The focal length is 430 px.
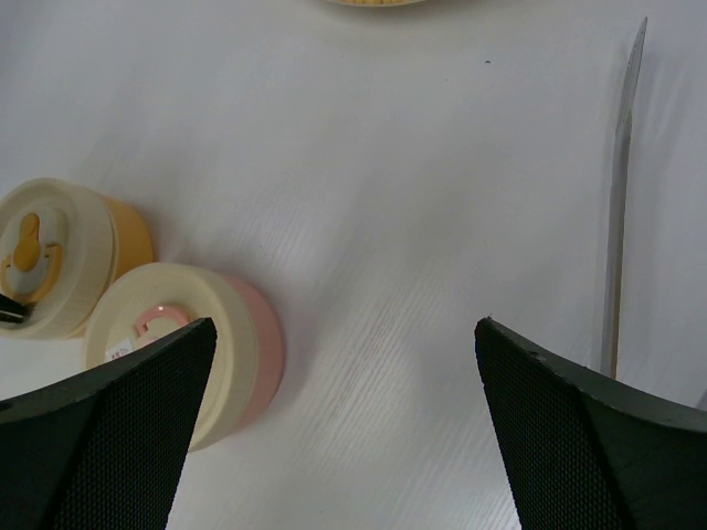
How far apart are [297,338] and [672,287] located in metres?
0.22

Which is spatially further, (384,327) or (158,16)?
(158,16)

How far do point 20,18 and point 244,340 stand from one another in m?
0.47

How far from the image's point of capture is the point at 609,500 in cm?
7.5

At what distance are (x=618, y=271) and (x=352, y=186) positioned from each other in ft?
0.54

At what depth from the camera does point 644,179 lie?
0.765ft

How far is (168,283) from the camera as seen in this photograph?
10.22 inches

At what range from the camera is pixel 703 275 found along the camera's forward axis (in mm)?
218

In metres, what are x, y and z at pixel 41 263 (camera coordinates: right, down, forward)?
(-0.214, -0.004, 0.293)

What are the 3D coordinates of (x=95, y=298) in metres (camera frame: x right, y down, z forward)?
(-0.177, 0.021, 0.295)

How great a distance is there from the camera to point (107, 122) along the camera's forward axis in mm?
384

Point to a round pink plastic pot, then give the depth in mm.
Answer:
[166,298], 259 mm

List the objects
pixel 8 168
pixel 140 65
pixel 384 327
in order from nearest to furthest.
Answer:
1. pixel 384 327
2. pixel 140 65
3. pixel 8 168

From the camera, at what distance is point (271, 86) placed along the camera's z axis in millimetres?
328

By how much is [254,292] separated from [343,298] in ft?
0.20

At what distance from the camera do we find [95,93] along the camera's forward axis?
0.40 metres

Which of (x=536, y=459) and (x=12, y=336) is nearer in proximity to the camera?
(x=536, y=459)

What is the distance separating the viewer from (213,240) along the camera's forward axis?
1.070ft
